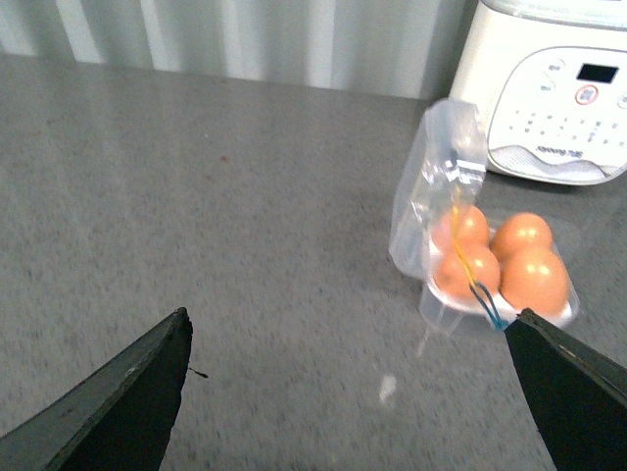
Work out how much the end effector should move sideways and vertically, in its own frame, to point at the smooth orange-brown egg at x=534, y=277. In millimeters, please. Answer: 131 mm right, 73 mm down
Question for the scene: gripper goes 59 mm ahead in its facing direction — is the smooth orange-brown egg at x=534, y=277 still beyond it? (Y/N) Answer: Y
